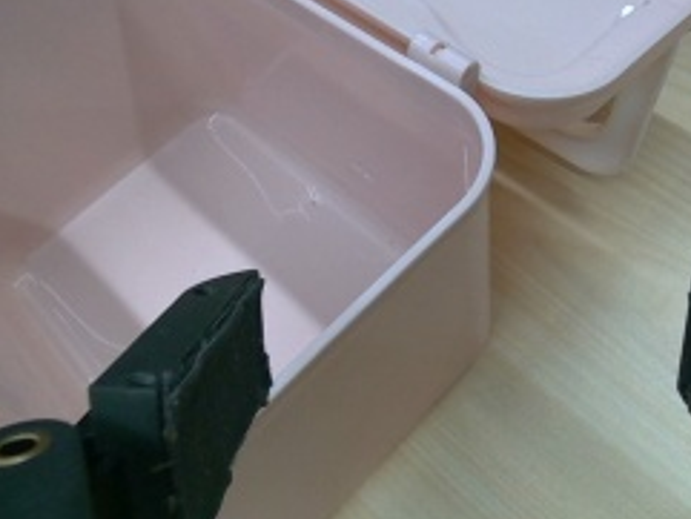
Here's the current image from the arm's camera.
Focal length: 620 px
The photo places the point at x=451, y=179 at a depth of twenty centimetres.
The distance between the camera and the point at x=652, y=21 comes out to nineteen centimetres.
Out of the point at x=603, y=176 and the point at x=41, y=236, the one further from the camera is the point at x=41, y=236.
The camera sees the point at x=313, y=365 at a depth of fourteen centimetres.
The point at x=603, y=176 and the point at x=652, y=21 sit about ten centimetres from each other.
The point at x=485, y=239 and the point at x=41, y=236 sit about twenty-five centimetres from each other.
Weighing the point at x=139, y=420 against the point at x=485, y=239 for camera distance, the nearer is the point at x=139, y=420.
